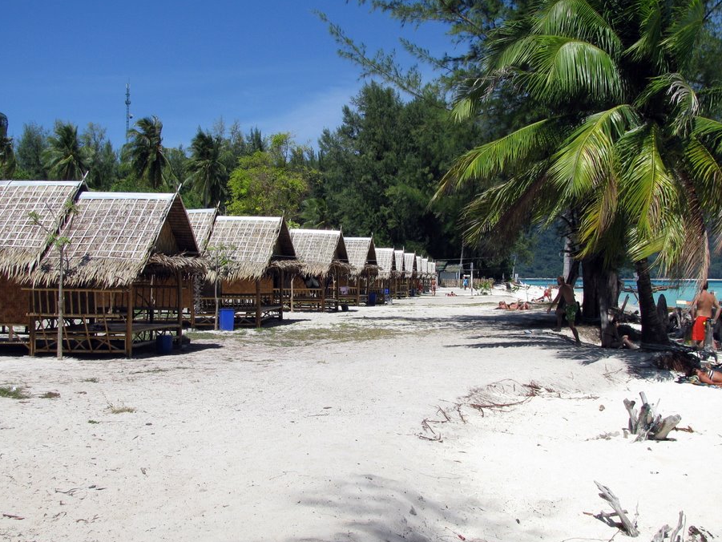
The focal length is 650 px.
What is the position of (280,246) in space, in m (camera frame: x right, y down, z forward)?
(-2.65, -0.80, 21.27)

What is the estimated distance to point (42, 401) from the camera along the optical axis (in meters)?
7.96

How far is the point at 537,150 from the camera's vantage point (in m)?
13.3

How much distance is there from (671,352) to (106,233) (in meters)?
11.3

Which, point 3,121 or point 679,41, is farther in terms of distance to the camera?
point 3,121

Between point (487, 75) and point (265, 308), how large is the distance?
34.8ft

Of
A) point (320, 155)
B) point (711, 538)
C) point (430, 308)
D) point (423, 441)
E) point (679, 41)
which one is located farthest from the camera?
point (320, 155)

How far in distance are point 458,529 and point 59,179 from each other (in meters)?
40.4

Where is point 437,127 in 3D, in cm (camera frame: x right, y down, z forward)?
(277, -525, 2377)

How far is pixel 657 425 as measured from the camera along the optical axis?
307 inches

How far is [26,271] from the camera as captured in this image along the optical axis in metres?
11.9

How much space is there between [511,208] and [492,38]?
202 inches

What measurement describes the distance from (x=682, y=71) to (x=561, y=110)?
8.18ft

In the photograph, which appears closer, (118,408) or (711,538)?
(711,538)

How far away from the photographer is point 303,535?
431 centimetres

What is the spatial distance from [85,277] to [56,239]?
997 millimetres

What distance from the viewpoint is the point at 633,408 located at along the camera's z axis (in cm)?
813

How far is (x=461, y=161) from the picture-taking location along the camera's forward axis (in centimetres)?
1377

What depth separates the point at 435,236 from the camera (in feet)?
205

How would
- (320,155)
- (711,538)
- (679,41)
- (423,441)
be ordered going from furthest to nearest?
(320,155)
(679,41)
(423,441)
(711,538)

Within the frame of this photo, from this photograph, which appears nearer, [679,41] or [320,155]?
[679,41]

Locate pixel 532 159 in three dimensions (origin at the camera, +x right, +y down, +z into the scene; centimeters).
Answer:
(356, -231, 1358)

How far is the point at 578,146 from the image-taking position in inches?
428
